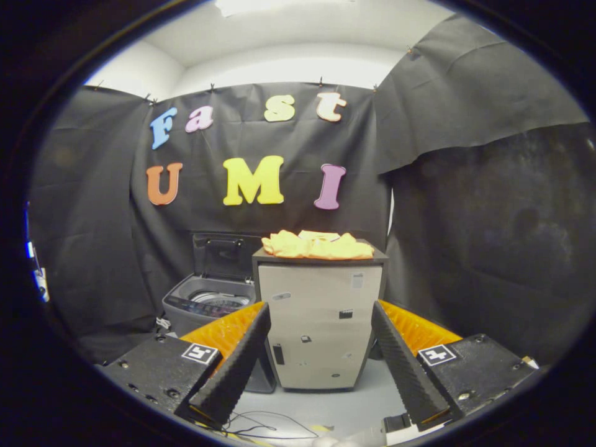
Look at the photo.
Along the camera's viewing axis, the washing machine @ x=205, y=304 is 65 centimetres out.
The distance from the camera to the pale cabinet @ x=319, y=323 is 59 centimetres.
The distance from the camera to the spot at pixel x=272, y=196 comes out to 113 centimetres.
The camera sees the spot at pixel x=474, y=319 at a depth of 39 centimetres.
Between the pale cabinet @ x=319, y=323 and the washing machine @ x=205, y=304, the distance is 43 centimetres.
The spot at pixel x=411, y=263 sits 85 centimetres from the camera.
